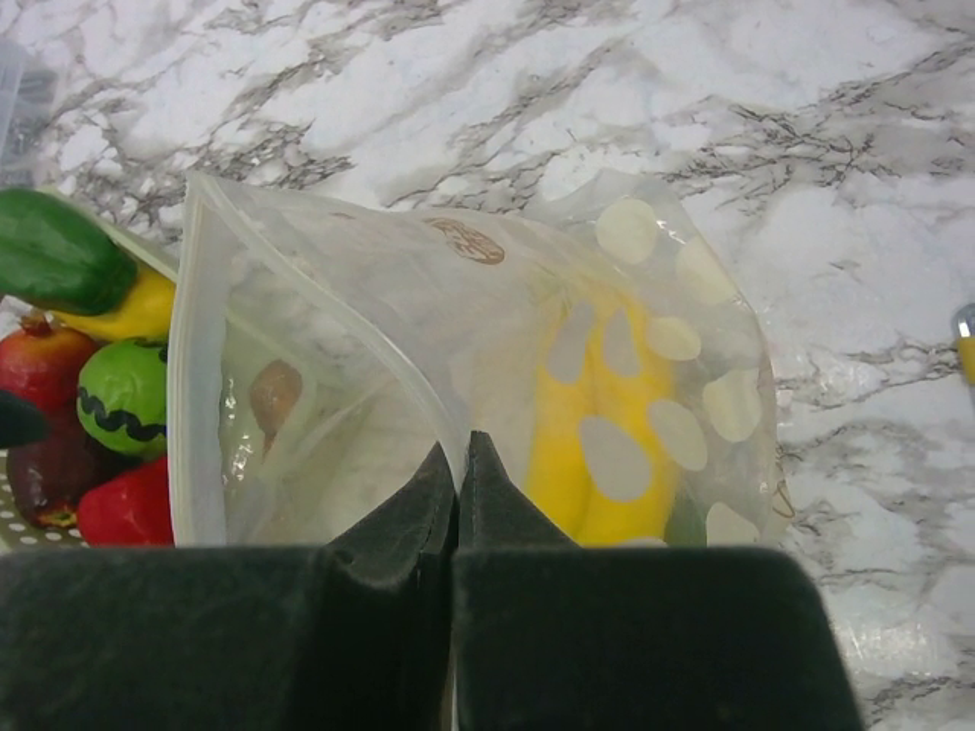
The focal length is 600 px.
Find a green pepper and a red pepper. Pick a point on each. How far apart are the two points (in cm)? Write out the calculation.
Green pepper: pixel (63, 265), depth ≈ 36.6 cm
Red pepper: pixel (127, 510), depth ≈ 36.0 cm
Offset in the image plane ≈ 15.7 cm
Depth offset = 36.6 - 36.0 = 0.6 cm
Straight-line distance = sqrt(offset in the image plane^2 + depth offset^2) = sqrt(15.7^2 + 0.6^2) = 15.7 cm
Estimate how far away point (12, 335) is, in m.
0.424
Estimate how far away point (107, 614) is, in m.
0.032
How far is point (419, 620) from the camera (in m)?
0.053
